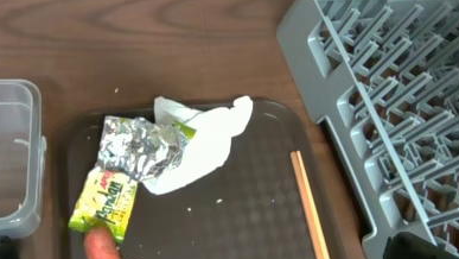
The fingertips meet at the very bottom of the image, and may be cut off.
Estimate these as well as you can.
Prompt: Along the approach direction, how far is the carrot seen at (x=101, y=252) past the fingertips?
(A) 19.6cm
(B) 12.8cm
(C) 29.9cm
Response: (A) 19.6cm

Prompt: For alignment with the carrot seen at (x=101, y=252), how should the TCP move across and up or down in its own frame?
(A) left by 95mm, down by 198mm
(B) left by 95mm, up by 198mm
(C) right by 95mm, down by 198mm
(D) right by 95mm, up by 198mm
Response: (A) left by 95mm, down by 198mm

